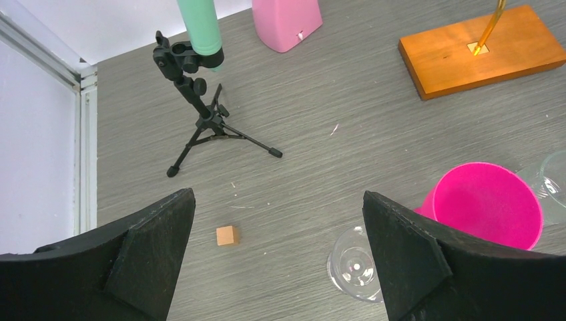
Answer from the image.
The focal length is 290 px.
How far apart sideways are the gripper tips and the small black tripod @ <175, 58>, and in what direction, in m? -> My estimate is 0.112 metres left.
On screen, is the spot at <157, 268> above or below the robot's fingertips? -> In the image, the spot at <157, 268> is below the robot's fingertips.
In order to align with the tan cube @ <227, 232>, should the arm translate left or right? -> Should be left.
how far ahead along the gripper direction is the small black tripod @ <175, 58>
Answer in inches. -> Roughly 8.0 inches ahead of the tips.
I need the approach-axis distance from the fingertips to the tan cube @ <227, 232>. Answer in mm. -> Around 106 millimetres to go.
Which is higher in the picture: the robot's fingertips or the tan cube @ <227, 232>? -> The robot's fingertips are higher in the picture.
